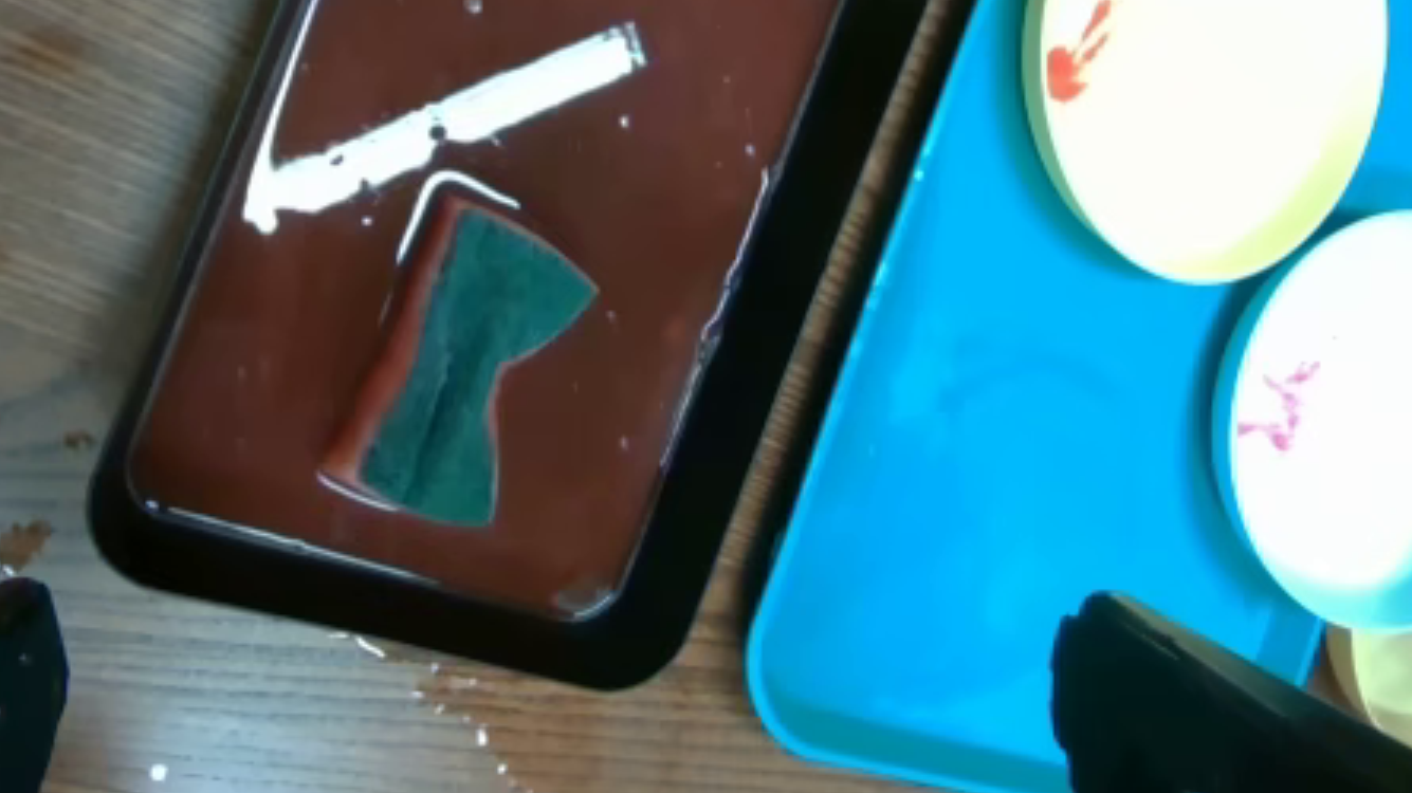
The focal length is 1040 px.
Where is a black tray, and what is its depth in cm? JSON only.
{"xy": [604, 651], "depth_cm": 34.7}
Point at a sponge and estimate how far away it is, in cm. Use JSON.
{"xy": [499, 293], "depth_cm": 32.7}
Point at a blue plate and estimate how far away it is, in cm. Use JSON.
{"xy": [1007, 496], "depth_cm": 42.1}
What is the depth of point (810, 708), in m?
0.399
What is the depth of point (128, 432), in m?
0.299
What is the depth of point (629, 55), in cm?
34.1
